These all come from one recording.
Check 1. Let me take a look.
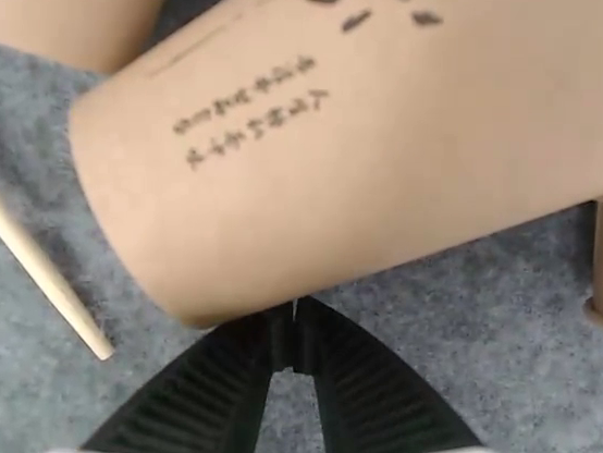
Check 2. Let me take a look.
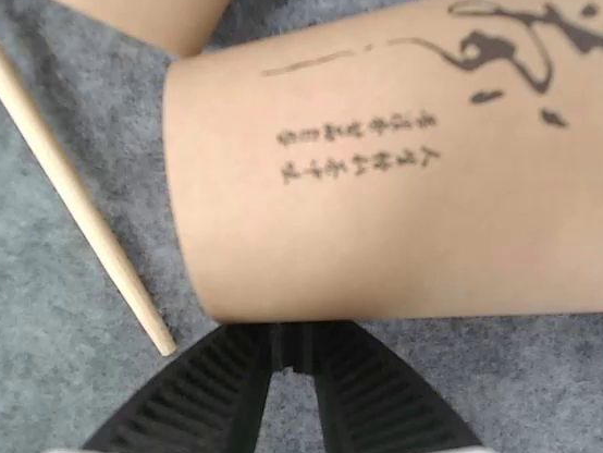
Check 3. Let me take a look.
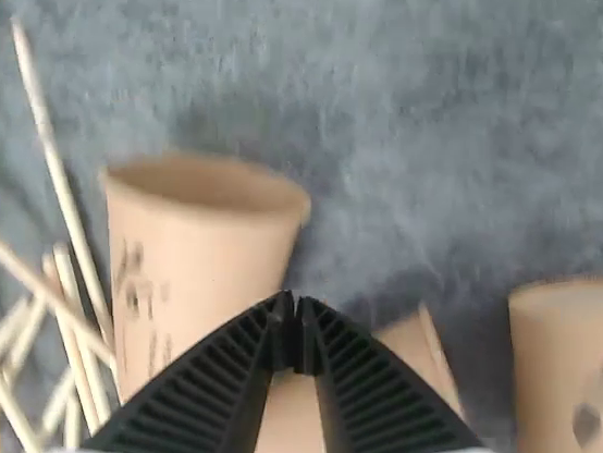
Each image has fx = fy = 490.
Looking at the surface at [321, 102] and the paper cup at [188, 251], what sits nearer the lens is the paper cup at [188, 251].
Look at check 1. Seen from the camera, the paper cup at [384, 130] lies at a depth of eight centimetres.
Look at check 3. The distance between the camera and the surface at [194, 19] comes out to twenty-one centimetres.
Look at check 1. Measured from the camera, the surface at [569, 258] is fourteen centimetres away.
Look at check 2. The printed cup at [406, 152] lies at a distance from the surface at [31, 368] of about eleven centimetres.
